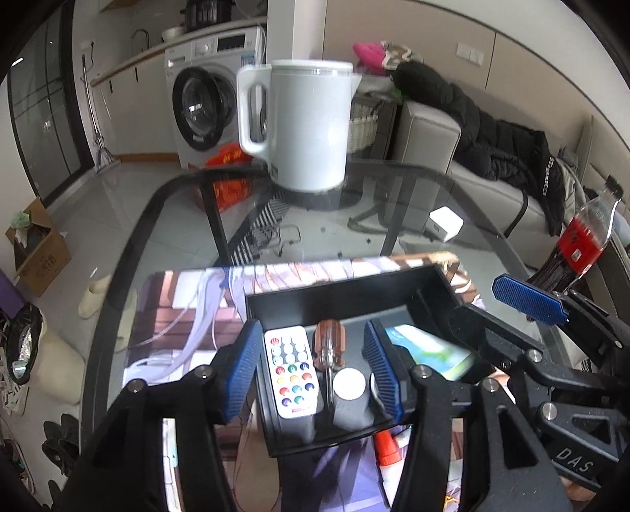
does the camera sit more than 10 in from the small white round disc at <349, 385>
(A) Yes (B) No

B

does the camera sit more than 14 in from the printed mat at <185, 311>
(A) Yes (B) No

B

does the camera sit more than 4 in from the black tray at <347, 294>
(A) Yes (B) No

A

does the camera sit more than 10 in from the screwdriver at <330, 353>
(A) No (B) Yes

A

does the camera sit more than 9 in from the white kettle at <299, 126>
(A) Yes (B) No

A

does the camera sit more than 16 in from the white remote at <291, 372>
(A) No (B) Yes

A

